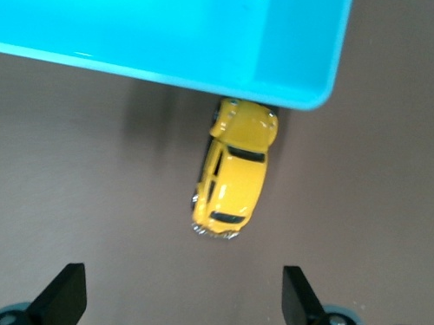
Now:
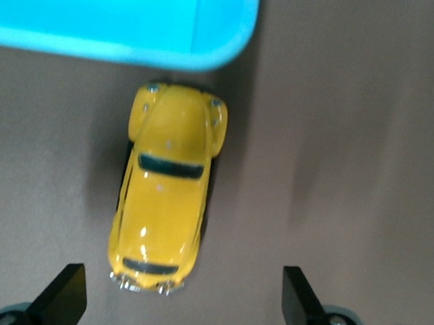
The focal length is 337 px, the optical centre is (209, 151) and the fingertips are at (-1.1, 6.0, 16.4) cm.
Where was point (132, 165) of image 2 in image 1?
[221, 151]
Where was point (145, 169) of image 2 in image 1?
[230, 154]
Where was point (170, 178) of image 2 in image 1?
[245, 161]
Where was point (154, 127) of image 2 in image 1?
[236, 128]
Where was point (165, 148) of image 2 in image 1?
[242, 141]
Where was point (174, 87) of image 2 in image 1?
[244, 102]
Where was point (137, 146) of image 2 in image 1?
[224, 139]
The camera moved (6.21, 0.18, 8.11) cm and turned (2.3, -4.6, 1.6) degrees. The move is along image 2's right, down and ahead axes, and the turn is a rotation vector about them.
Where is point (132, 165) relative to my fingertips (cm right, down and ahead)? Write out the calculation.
Match in image 1: (221, 151)
Lens distortion: small
Without the rotation = (221, 151) rotated by (-2.3, 4.6, -1.6) degrees = (248, 164)
Parallax in x = 248 − 132 = 116 px
Pixels from centre = 248 − 209 = 39 px
Depth = (focal length × move right − pixels from centre × move ahead) ÷ parallax = (337 × 6.21 − 39 × 8.11) ÷ 116 = (2092.77 − 316.29) ÷ 116 = 1776.48 ÷ 116 = 15.3 cm
Right of the camera = (x − centre x) × depth ÷ focal length = (132 − 209) × 15.3 ÷ 337 = -3.5 cm
Down from the camera = (y − centre y) × depth ÷ focal length = (165 − 151) × 15.3 ÷ 337 = 0.6 cm
From the fingertips = (right, down, depth) − fingertips = (-3.5, 0.6, 15.3) − (-1.1, 6.0, 16.4) = (-2.4, -5.4, -1.1) cm
If I closed now, would that point be between the fingertips? no
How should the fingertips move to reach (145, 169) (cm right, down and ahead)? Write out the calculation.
Match in image 1: (230, 154)
Lens distortion: small
Without the rotation = (230, 154) rotated by (-2.3, 4.6, -1.6) degrees = (258, 167)
Parallax in x = 258 − 145 = 113 px
Pixels from centre = 258 − 209 = 49 px
Depth = (focal length × move right − pixels from centre × move ahead) ÷ parallax = (337 × 6.21 − 49 × 8.11) ÷ 113 = (2092.77 − 397.39) ÷ 113 = 1695.38 ÷ 113 = 15.0 cm
Right of the camera = (x − centre x) × depth ÷ focal length = (145 − 209) × 15.0 ÷ 337 = -2.8 cm
Down from the camera = (y − centre y) × depth ÷ focal length = (169 − 151) × 15.0 ÷ 337 = 0.8 cm
From the fingertips = (right, down, depth) − fingertips = (-2.8, 0.8, 15.0) − (-1.1, 6.0, 16.4) = (-1.7, -5.2, -1.4) cm
If I closed now, would that point be between the fingertips? no
